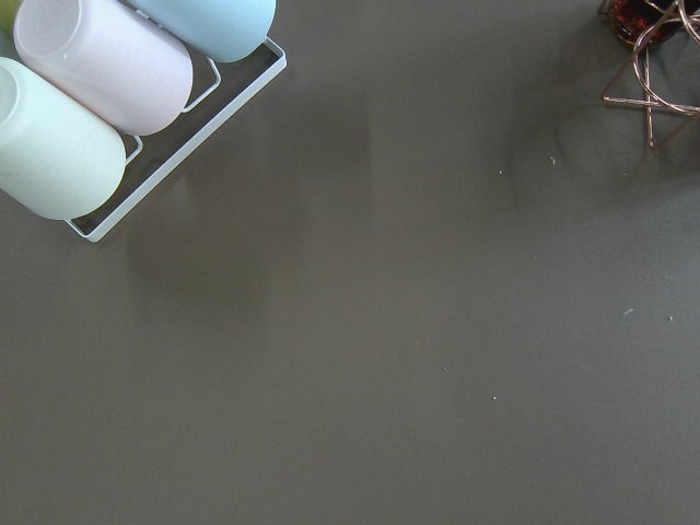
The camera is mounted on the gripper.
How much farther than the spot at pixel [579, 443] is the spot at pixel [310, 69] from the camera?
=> 3.0 inches
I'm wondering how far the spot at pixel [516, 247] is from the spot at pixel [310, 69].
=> 9.3 inches
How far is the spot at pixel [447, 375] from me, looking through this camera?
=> 15.2 inches
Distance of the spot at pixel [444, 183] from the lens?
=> 16.7 inches
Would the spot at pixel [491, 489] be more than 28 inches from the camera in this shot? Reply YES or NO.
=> NO
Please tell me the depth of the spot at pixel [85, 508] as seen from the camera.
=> 14.3 inches
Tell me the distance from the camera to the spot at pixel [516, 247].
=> 16.2 inches
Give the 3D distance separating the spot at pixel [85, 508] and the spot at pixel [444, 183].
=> 14.4 inches
